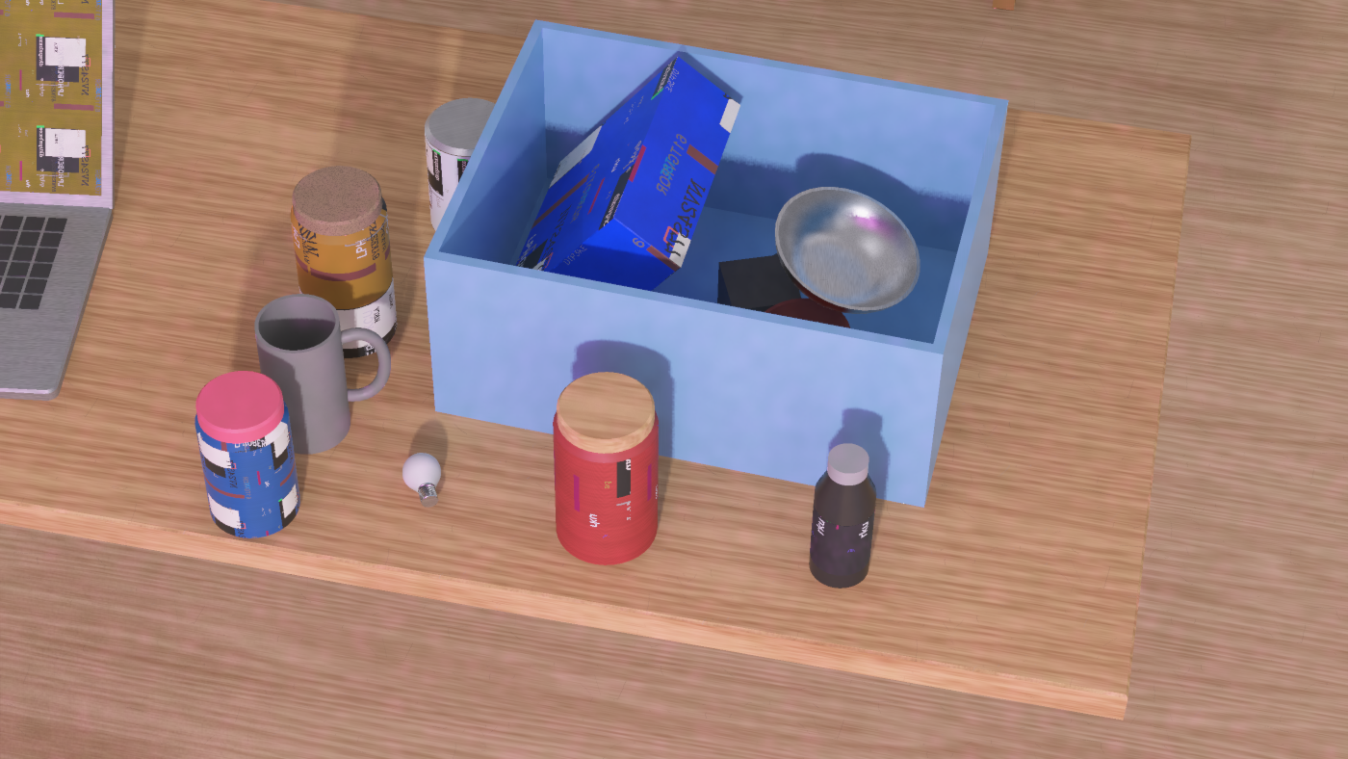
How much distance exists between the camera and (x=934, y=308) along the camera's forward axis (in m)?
2.193

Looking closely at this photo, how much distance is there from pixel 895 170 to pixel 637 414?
0.405 metres

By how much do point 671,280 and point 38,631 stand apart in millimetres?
1041

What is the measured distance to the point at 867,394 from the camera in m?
1.970

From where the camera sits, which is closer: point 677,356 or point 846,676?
point 677,356

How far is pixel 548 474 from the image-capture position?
81.17 inches

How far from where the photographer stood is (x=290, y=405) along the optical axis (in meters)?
2.034

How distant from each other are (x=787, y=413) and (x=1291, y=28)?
1905 mm

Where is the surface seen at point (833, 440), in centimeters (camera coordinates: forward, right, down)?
(201.5, 12.3, 4.7)

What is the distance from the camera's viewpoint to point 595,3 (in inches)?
145.11

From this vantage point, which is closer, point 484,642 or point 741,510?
point 741,510

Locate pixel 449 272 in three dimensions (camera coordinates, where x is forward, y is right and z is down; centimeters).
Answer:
(199.0, -17.1, -8.2)

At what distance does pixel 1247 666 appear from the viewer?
288.1 centimetres

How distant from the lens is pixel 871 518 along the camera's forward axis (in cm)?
194.5

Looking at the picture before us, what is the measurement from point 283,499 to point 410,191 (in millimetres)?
400

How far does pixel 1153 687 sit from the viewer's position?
9.380 ft
